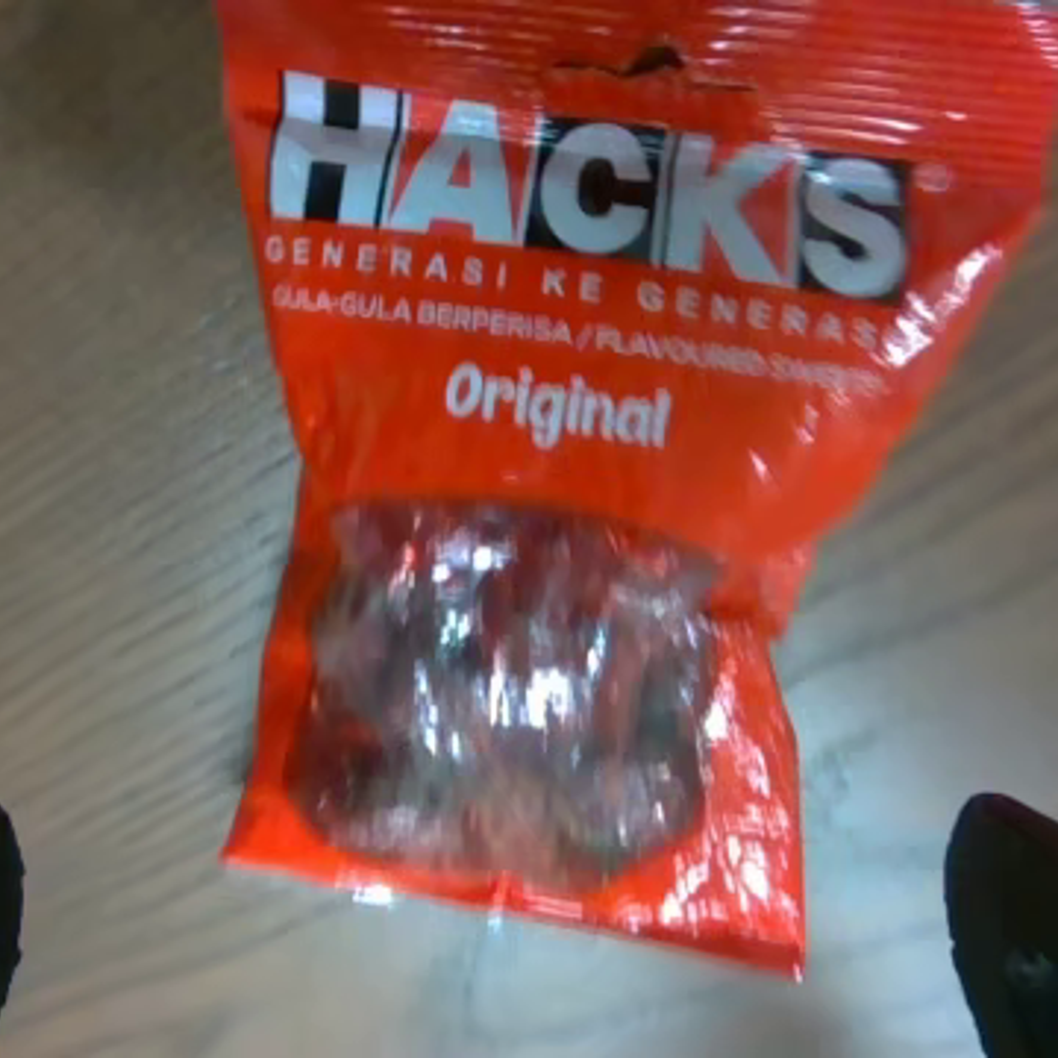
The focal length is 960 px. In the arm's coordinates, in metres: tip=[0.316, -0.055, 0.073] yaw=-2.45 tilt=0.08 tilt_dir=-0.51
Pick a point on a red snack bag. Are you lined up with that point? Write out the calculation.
Red snack bag: at (642, 221)
Where the gripper would land: (479, 623)
Gap right in the picture ≈ 0.021 m
Gap up in the picture ≈ 0.060 m
Picture right, in the arm's axes = (cos(yaw), sin(yaw)) = (cos(-2.45), sin(-2.45)) = (-0.770, -0.638)
Picture up, in the arm's axes = (-sin(yaw), cos(yaw)) = (0.638, -0.770)
Move = gap right × picture right + gap up × picture up = 0.021 × (-0.770, -0.638) + 0.060 × (0.638, -0.770) = (0.022, -0.060) m
New position = tip + move = (0.316, -0.055) + (0.022, -0.060) = (0.338, -0.115) m
Distance to move = √(0.022² + (-0.060)²) = 0.064 m
Lined up (within 0.02 m)? 0.064 ≥ 0.02, so no
